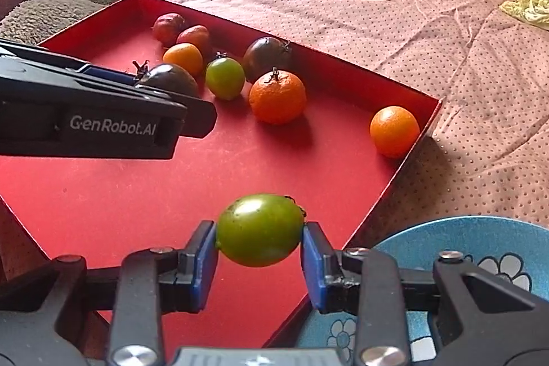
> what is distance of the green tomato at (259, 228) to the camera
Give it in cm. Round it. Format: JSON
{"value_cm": 13}
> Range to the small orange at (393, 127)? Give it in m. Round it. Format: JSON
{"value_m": 0.26}
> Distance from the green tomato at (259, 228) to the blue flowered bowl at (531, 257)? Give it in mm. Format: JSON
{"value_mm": 177}
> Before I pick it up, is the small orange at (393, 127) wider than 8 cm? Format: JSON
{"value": false}
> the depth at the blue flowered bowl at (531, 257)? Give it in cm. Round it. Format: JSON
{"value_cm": 20}
